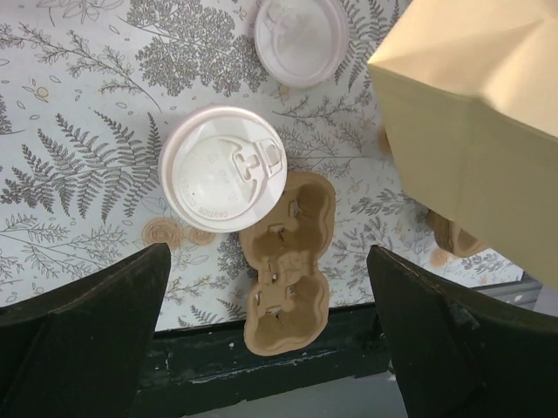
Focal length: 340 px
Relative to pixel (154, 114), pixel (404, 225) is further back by 6in.
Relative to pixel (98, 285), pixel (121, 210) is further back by 9in.
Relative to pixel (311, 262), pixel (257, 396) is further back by 3in.
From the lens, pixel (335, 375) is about 20in away.
